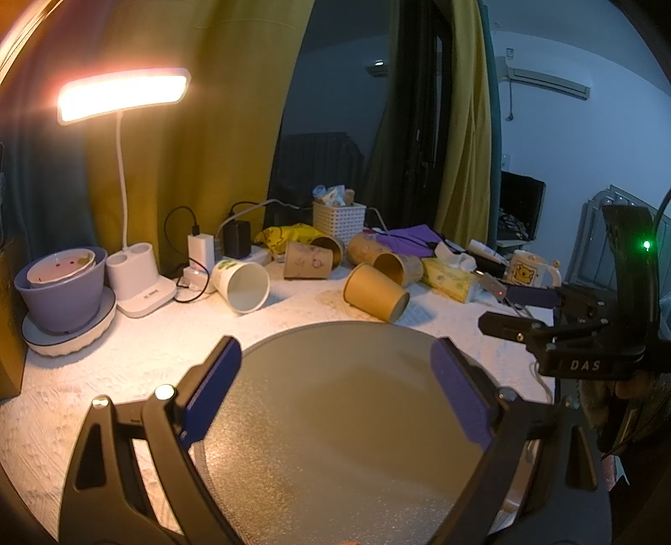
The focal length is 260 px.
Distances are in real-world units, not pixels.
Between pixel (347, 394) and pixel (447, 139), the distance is 47 inches.
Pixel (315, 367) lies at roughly 10 inches from the camera.
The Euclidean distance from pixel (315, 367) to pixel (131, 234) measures 14 inches.
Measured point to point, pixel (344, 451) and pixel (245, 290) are 10 inches apart.
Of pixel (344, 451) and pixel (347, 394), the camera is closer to pixel (344, 451).
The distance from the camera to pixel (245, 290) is 14 inches.
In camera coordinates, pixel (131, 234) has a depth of 12 inches.
